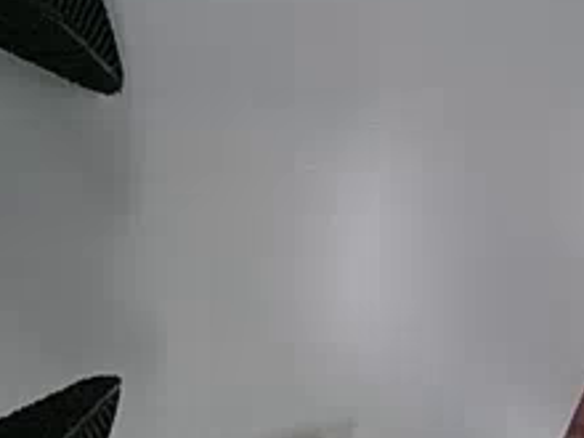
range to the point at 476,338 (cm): 38.1
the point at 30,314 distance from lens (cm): 22.0
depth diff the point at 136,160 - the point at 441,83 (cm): -5.1
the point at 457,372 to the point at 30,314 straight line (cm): 28.1
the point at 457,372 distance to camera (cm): 39.0
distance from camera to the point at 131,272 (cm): 23.2
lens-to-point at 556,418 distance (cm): 51.8
